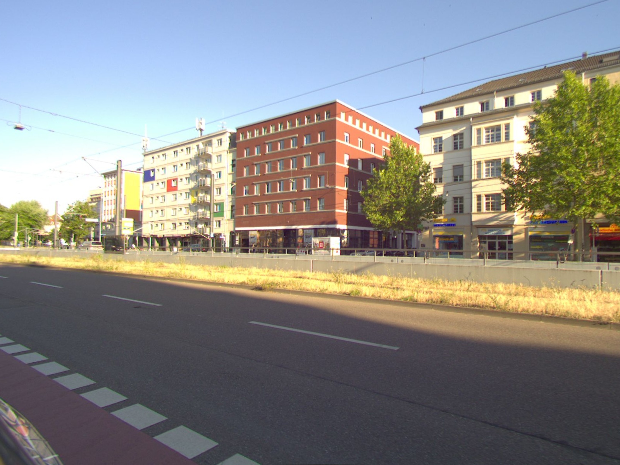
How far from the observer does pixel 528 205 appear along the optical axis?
2978 centimetres

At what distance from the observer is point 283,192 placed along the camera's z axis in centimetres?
5773

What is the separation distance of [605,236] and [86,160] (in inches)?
1630

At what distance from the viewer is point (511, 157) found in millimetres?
37191

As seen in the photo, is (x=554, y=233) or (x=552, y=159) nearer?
(x=552, y=159)

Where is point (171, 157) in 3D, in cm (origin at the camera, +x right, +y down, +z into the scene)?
(-2750, -1447, 7835)

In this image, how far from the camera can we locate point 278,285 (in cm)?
1139

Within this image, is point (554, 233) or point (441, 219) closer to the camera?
point (554, 233)

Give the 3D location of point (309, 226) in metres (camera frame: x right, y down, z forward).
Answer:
(-0.05, -0.81, 54.54)

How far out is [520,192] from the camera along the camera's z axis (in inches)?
1110

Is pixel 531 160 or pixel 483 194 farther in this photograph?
pixel 483 194

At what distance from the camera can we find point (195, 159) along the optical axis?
73.1 meters

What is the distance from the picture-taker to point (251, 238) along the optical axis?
62.0 meters

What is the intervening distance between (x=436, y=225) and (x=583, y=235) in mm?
13715

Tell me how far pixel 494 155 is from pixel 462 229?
796cm

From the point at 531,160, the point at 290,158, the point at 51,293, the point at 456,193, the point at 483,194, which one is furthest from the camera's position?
the point at 290,158

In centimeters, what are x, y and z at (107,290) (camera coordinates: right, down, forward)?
(-610, 170, 1191)

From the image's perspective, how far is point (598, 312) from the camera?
6546 mm

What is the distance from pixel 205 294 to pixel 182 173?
6933 cm

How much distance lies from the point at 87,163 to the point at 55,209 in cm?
3757

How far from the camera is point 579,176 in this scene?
91.7ft

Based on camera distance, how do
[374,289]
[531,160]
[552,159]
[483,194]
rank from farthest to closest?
[483,194], [531,160], [552,159], [374,289]

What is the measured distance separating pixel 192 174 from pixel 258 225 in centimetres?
2079
